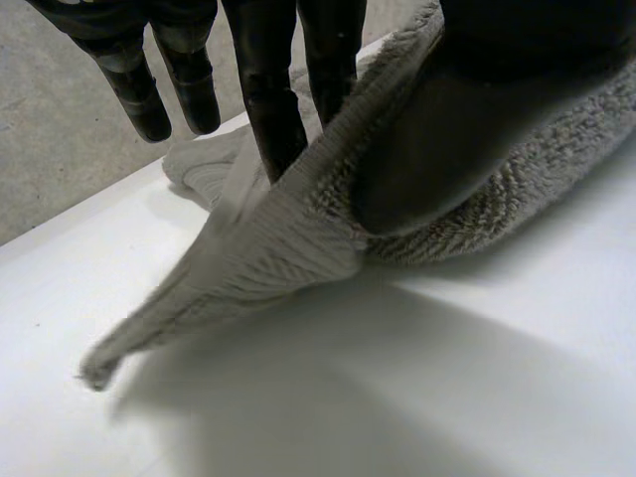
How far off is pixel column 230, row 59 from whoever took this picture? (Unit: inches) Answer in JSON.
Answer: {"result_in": 25.8}
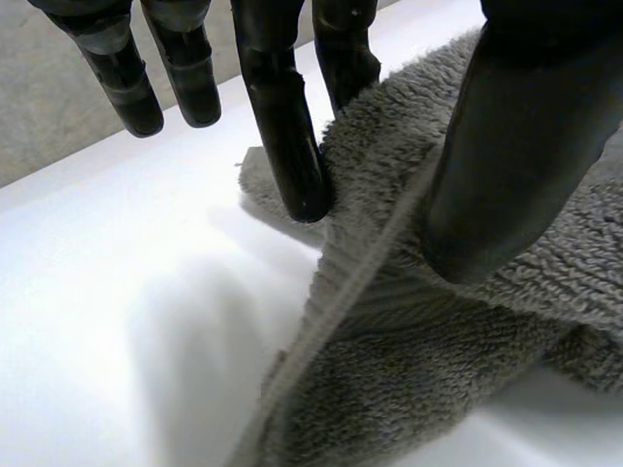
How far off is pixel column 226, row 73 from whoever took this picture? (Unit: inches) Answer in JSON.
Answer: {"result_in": 27.1}
